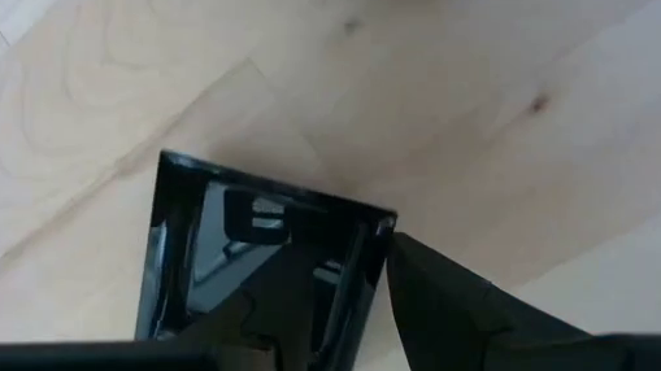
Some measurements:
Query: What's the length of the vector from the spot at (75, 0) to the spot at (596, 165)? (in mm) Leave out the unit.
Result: 146
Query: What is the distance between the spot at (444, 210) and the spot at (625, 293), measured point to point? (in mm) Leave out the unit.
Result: 51
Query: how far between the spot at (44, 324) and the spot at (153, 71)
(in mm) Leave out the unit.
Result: 99
